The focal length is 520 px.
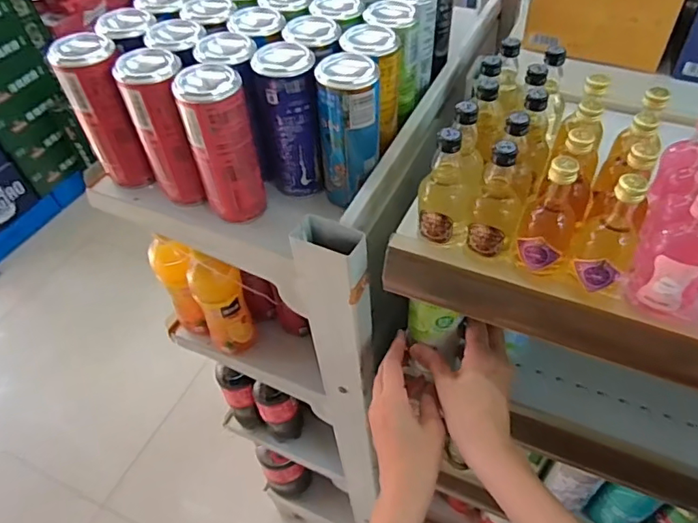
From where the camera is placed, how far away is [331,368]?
1.964 ft

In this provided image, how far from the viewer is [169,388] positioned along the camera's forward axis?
173.2cm

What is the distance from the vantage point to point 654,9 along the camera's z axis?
544 millimetres

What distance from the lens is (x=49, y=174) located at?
2199 mm

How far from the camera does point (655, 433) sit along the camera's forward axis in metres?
0.52

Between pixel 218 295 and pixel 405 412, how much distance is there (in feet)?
1.02

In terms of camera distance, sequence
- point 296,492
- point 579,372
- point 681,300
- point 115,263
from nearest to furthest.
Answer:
1. point 681,300
2. point 579,372
3. point 296,492
4. point 115,263

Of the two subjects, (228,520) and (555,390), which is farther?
(228,520)

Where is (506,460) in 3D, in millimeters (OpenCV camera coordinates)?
(130, 164, 418)

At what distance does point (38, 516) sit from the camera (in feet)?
4.63

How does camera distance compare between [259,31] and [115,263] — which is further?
[115,263]

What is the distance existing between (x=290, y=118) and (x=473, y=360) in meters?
0.28

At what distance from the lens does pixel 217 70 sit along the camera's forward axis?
17.56 inches

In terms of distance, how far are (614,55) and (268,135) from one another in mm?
419

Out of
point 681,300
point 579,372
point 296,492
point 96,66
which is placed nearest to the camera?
point 681,300

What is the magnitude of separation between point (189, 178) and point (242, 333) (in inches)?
10.84

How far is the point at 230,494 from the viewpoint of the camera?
1.48 m

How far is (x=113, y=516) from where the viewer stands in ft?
4.71

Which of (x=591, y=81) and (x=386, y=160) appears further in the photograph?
(x=386, y=160)

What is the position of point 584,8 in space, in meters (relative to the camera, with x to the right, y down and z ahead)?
(0.272, -0.292, 0.583)

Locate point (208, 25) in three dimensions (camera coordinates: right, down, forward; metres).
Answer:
(-0.139, -0.236, 0.531)

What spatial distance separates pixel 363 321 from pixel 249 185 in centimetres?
17.4

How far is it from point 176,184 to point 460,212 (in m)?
0.30
